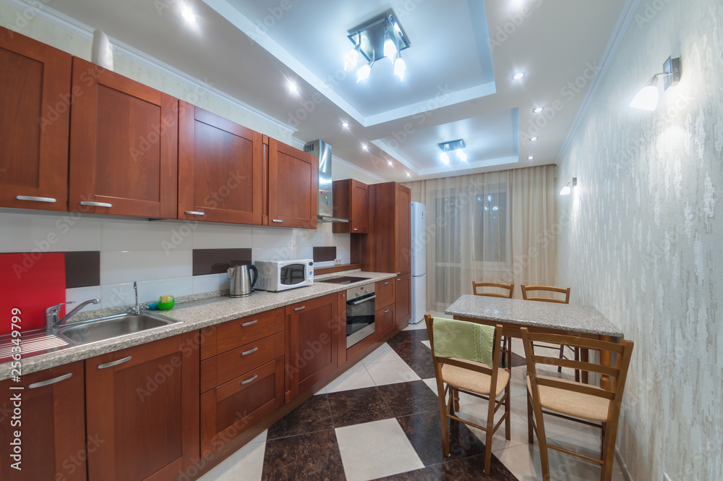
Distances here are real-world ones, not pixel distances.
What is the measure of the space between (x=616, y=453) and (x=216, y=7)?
3608 mm

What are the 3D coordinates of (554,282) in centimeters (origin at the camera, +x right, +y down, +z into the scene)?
(310, 67, 416)

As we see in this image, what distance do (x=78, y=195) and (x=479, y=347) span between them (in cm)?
229

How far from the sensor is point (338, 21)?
1704mm

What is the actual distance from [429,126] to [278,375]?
292 cm

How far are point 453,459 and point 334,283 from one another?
73.2 inches

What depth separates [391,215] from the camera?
3885 millimetres

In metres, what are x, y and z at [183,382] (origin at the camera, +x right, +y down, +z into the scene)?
(-0.98, 0.78, 1.42)

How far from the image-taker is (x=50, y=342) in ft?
3.93

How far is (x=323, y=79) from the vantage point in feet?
7.43

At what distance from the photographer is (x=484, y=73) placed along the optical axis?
7.09 ft

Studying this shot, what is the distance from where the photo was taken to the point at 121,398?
122cm

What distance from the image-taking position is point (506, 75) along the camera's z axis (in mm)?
1976

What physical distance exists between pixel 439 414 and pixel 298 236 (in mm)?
2264

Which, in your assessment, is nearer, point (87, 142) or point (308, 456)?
point (87, 142)

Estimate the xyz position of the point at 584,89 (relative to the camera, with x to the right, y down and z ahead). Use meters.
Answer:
(1.86, -1.26, 2.15)

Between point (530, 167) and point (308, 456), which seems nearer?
point (308, 456)

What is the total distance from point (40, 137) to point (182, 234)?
3.01ft

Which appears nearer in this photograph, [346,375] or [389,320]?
[346,375]

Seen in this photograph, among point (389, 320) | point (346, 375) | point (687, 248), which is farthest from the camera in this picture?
point (389, 320)

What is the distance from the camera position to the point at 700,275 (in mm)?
940

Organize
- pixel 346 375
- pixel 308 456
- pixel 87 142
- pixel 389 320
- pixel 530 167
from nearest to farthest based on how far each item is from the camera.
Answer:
1. pixel 87 142
2. pixel 308 456
3. pixel 346 375
4. pixel 389 320
5. pixel 530 167

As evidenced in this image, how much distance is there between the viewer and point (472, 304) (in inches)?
89.0
